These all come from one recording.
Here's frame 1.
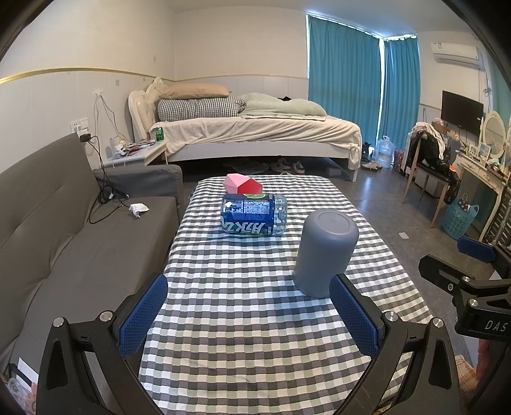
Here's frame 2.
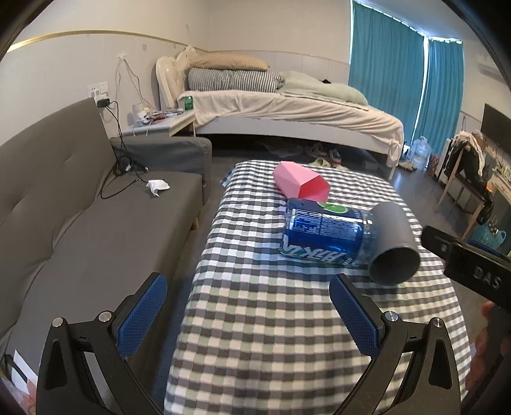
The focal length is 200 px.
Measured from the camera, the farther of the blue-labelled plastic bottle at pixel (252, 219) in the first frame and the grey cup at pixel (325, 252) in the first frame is the blue-labelled plastic bottle.
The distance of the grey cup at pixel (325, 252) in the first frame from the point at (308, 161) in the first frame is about 212 centimetres.
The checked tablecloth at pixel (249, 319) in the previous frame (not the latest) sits 21 centimetres from the camera.
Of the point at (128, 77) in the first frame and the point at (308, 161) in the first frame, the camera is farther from the point at (308, 161) in the first frame.
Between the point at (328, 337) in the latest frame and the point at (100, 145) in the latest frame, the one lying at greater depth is the point at (100, 145) in the latest frame.
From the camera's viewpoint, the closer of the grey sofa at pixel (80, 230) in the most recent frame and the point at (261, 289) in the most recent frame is the point at (261, 289) in the most recent frame.
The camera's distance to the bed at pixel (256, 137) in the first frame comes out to 156 centimetres.
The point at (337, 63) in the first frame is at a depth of 230 centimetres.
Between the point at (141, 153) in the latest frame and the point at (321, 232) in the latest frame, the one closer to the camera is the point at (321, 232) in the latest frame.
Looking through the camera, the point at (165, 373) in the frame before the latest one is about 15 centimetres away.
